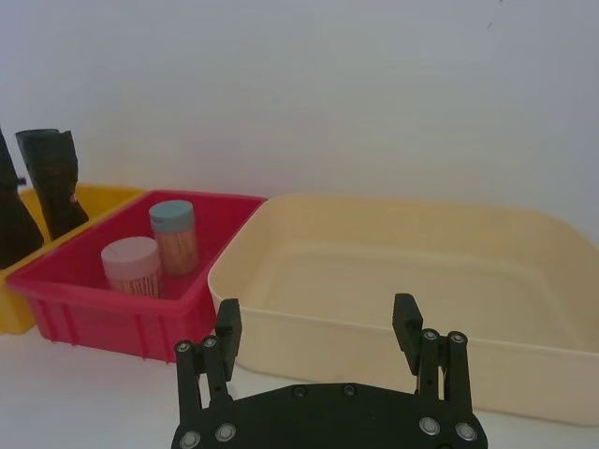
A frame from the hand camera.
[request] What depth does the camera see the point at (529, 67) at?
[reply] 41.9 centimeters, roughly.
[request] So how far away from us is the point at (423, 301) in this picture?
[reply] Around 40.2 centimeters.
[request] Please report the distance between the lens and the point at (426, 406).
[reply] 10.6 centimeters.
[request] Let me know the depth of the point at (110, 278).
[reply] It's roughly 33.8 centimeters from the lens.
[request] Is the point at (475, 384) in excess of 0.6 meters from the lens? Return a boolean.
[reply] False
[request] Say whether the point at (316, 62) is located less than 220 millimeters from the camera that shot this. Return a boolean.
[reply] False
